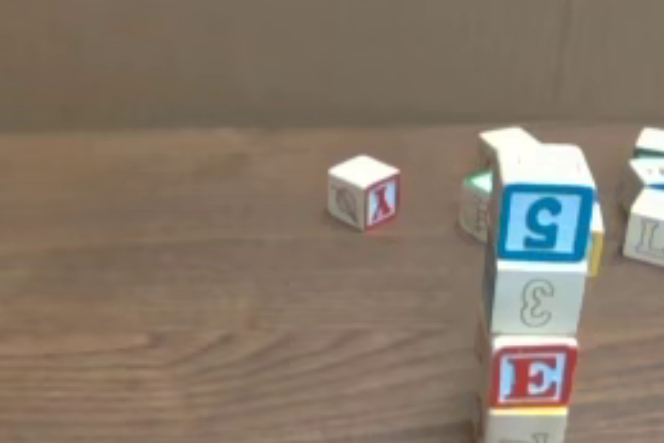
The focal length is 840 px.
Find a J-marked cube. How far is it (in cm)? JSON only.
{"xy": [360, 180], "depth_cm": 47.2}
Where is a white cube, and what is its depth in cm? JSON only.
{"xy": [662, 144], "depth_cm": 49.7}
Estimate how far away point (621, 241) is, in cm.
46.2
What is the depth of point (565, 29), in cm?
58.6
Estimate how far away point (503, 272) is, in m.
0.282
